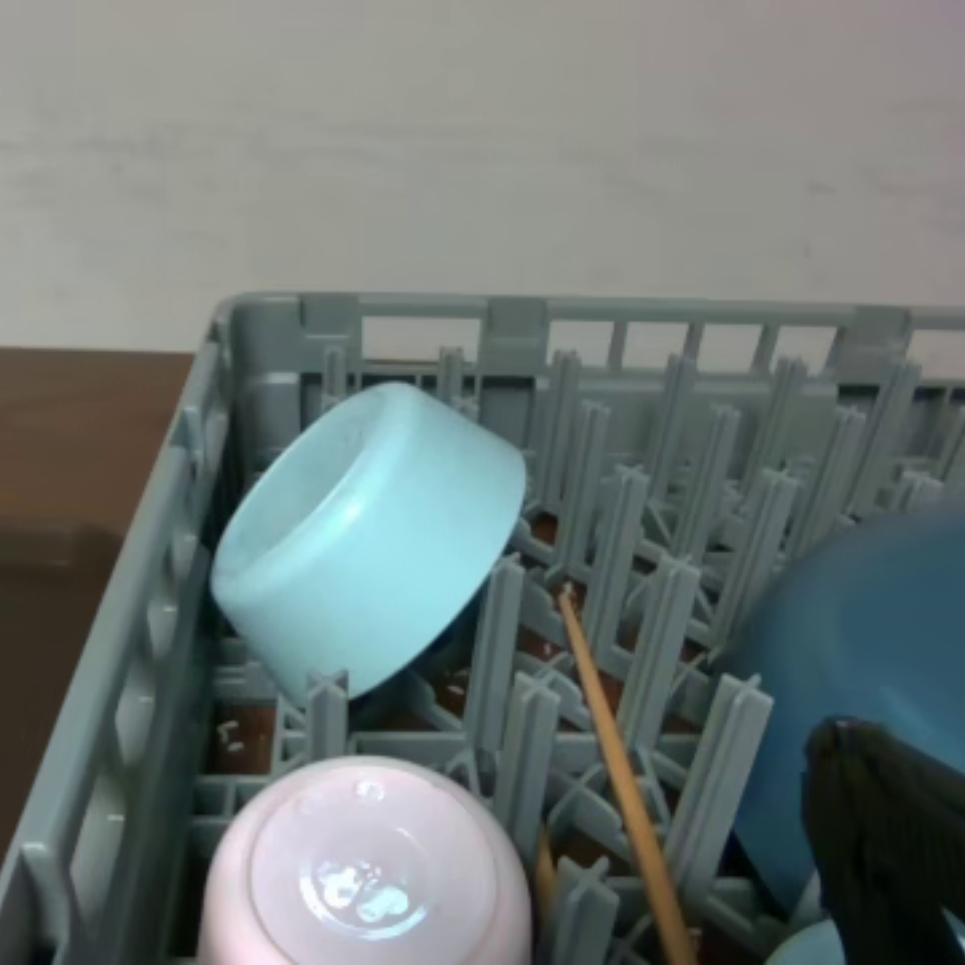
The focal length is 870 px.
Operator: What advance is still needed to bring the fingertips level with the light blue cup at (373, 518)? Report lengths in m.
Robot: 0.152 metres
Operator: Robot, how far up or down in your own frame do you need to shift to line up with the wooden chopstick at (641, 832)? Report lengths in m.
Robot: 0.132 metres down
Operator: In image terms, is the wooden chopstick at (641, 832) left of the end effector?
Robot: no
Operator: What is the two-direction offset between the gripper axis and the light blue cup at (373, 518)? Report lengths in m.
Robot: 0.004 metres to the right / 0.044 metres down
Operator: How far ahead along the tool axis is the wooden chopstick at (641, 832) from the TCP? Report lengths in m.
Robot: 0.120 metres
